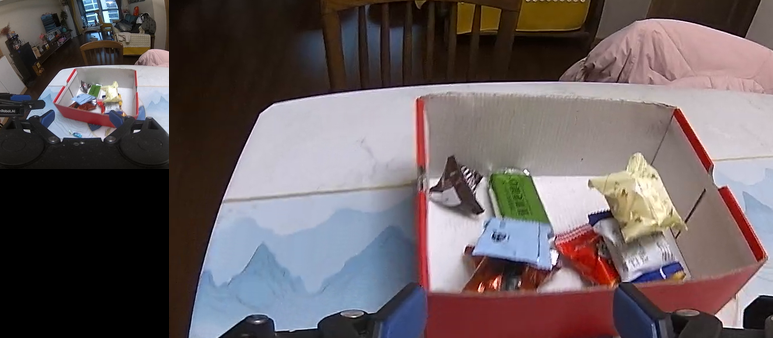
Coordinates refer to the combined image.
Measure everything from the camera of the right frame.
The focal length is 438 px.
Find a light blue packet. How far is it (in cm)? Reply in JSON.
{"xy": [514, 243], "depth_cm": 33.9}
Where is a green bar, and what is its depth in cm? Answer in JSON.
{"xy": [517, 199], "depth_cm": 43.8}
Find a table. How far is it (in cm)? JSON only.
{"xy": [304, 243], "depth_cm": 39.3}
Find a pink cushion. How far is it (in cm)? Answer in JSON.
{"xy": [677, 57], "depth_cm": 86.9}
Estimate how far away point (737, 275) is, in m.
0.319
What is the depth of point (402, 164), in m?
0.489
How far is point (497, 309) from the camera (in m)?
0.285
